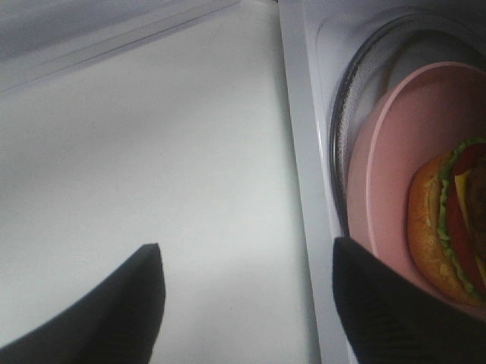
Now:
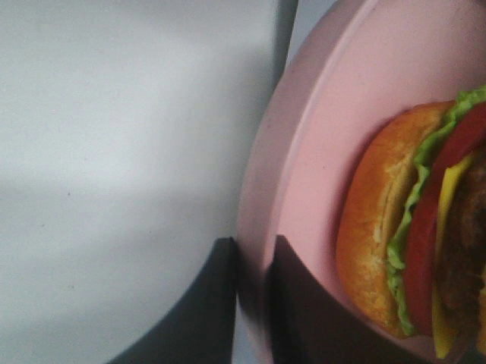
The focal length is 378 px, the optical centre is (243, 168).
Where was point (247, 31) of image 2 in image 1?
[259, 135]
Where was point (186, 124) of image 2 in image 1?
[233, 217]
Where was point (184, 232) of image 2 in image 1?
[256, 299]
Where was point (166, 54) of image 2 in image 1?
[205, 174]
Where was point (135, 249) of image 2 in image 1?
[222, 322]
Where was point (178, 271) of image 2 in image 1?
[261, 332]
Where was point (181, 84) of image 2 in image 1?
[221, 190]
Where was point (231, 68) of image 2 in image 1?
[255, 165]
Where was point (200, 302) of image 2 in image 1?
on the gripper
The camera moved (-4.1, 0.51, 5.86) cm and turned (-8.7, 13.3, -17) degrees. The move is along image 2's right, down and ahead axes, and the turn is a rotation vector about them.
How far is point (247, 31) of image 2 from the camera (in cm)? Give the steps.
Match in image 1: (259, 135)
Lens distortion: small
Corrected for the turn = (259, 135) rotated by (8.7, -13.3, 17) degrees = (189, 69)
Shift in x = 189 - 247 = -58 px
Pixels from centre = 189 - 243 = -54 px
Depth = (focal length × move right - pixels from centre × move ahead) / shift = (378 × (-4.1) - (-54) × 5.86) / (-58) = (-1549.8 - (-316.44)) / (-58) = -1233.36 / (-58) = 21.3 cm
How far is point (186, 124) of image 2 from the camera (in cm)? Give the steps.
Match in image 1: (233, 217)
Lens distortion: small
Corrected for the turn = (233, 217) rotated by (8.7, -13.3, 17) degrees = (139, 142)
Shift in x = 139 - 186 = -47 px
Pixels from centre = 139 - 243 = -104 px
Depth = (focal length × move right - pixels from centre × move ahead) / shift = (378 × (-4.1) - (-104) × 5.86) / (-47) = (-1549.8 - (-609.44)) / (-47) = -940.36 / (-47) = 20.0 cm
